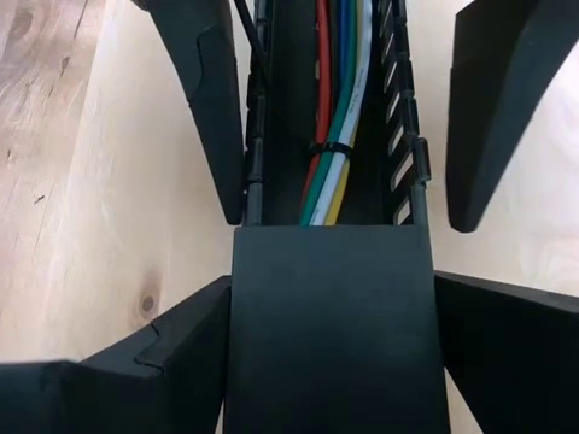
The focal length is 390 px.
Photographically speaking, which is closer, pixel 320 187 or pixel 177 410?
pixel 177 410

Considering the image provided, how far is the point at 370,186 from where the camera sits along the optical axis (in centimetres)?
14.1

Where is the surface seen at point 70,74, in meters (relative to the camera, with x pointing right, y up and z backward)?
(-0.100, 0.065, -0.180)

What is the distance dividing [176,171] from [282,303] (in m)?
0.090

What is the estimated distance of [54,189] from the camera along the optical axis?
0.160 m

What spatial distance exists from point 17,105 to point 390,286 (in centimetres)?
17.9

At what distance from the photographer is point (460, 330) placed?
89 mm

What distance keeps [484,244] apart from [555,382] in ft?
0.291

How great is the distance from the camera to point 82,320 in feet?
0.467

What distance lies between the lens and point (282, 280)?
95 millimetres

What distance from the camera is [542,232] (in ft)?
0.486

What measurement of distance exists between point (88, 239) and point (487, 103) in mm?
146

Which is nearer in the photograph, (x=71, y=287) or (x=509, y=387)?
(x=509, y=387)

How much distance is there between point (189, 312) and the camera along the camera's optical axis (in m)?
0.079

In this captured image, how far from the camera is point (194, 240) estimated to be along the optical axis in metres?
0.152

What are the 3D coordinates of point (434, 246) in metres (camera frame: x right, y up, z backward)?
(0.055, -0.011, -0.147)

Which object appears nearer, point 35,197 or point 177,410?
point 177,410

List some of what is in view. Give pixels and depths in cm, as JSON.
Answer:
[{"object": "thin dark ziptie", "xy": [327, 150], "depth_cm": 13.6}]
